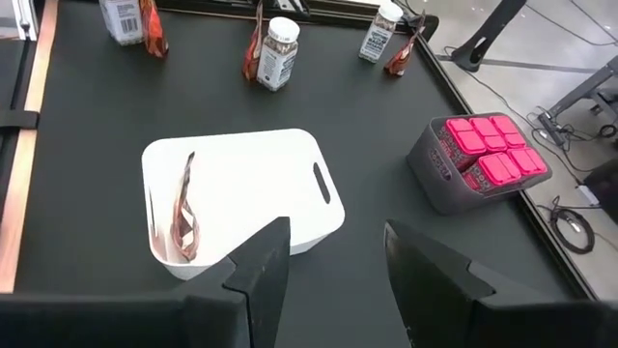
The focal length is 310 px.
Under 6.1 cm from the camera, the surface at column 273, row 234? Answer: no
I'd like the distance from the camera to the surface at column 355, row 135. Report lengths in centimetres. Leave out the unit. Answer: 53.3
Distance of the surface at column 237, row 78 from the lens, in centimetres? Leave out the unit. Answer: 52.4
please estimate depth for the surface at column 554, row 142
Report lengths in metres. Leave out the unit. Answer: 2.295
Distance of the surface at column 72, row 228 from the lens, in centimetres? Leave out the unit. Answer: 33.5
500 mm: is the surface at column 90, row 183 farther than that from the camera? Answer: no
